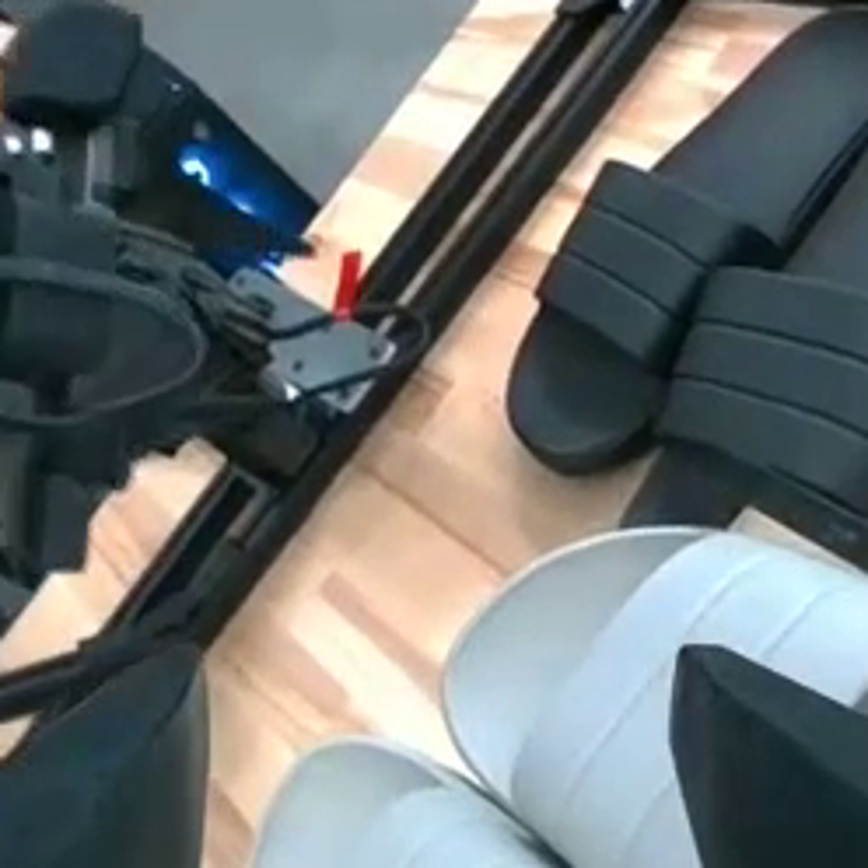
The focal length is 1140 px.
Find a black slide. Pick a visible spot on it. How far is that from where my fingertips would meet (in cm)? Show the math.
Where the fingertips would meet: pixel (468, 690), depth: about 10.9 cm
Black slide: pixel (691, 218), depth: about 52.2 cm
Forward = object depth - fingertip depth = 52.2 - 10.9 = 41.3 cm
Right of the fingertips: about 14.3 cm
Down from the fingertips: about -14.6 cm
Distance = sqrt(forward^2 + right^2 + down^2) = sqrt(41.3^2 + 14.3^2 + (-14.6)^2) = 46.1 cm
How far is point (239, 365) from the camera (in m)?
0.610
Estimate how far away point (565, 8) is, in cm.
72.0
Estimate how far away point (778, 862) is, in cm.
8.6
